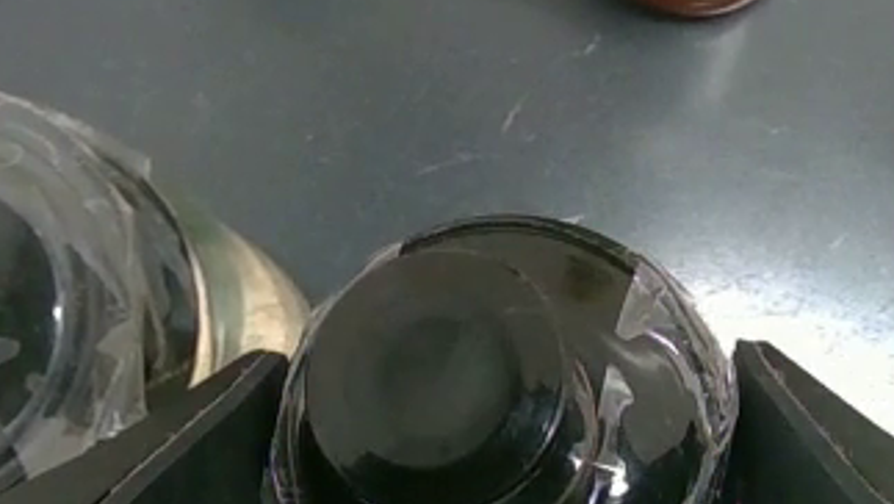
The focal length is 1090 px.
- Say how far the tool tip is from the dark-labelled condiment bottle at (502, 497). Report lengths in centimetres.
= 4.7
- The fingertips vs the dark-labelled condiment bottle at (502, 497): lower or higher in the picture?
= higher
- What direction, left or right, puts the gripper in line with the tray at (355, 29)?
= left
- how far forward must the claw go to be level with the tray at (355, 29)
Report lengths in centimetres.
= 12.3
